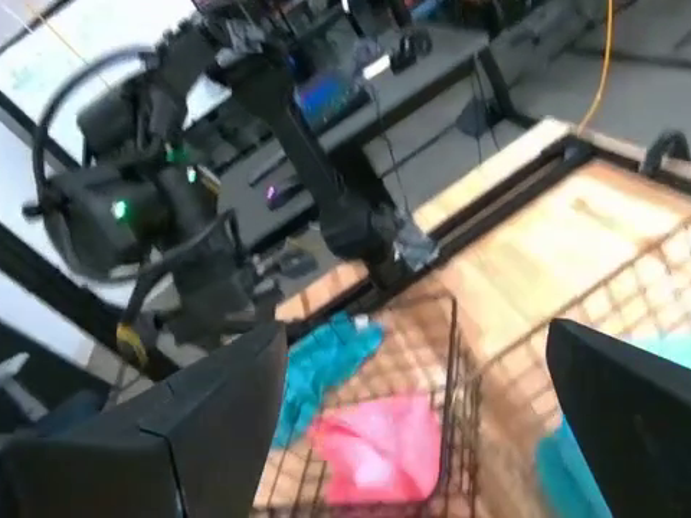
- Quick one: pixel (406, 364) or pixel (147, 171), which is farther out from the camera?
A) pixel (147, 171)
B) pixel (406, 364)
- B
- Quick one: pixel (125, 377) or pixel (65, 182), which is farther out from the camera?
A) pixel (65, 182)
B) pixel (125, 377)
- B
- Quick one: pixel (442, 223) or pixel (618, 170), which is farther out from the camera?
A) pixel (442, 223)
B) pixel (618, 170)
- A
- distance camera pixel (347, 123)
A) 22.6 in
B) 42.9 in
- B
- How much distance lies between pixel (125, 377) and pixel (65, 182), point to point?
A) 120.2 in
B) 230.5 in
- A
